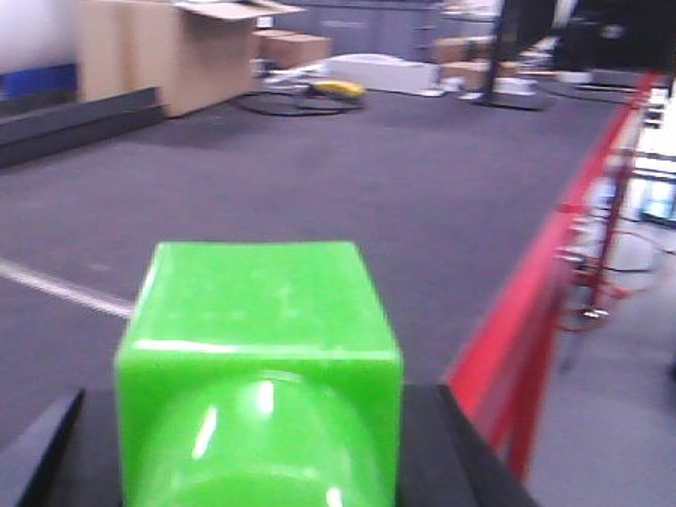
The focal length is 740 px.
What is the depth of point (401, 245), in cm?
103.9
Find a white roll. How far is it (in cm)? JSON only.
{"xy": [6, 3], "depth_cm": 166.6}
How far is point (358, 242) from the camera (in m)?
1.04
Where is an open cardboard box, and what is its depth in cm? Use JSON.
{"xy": [155, 47], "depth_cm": 160.8}
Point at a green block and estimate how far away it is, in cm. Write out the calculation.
Pixel: (257, 375)
Endpoints: (119, 429), (400, 429)
Apparent size = 400 - 119 = 281 px
True size ≈ 3.5 cm
Depth = focal length · true size / apparent size = 740 · 3.5 / 281 = 9.2 cm
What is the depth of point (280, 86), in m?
2.08
